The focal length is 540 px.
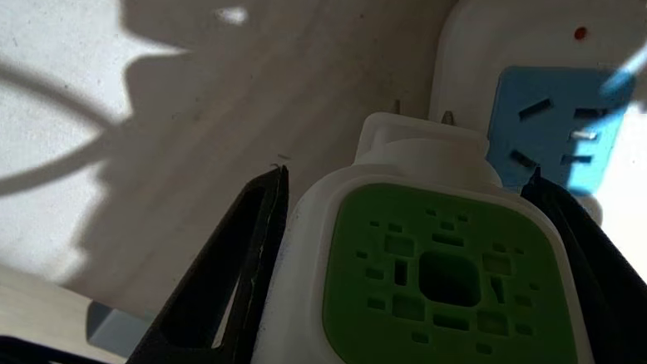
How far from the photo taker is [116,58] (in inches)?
5.74

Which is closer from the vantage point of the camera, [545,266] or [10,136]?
[545,266]

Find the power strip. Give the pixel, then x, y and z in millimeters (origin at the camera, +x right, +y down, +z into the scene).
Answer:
(540, 67), at (55, -29, 136)

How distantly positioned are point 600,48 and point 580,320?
3.12 inches

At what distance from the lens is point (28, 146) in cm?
15.7

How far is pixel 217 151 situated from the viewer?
16.1 centimetres

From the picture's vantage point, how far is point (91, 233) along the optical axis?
0.173 m

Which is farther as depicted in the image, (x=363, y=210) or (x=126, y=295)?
(x=126, y=295)

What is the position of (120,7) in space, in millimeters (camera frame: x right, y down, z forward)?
(-50, -43, 140)

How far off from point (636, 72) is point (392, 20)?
0.064 m

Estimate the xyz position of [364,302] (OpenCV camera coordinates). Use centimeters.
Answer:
(0.6, 1.7, 7.7)

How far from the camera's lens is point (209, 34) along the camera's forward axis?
0.144m

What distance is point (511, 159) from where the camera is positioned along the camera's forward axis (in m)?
0.147

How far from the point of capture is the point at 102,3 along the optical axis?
0.456 feet

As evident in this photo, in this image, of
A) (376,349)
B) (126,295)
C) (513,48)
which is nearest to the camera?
(376,349)

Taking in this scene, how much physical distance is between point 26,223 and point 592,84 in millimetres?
167

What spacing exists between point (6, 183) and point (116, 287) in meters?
0.047

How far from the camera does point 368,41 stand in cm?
14.7
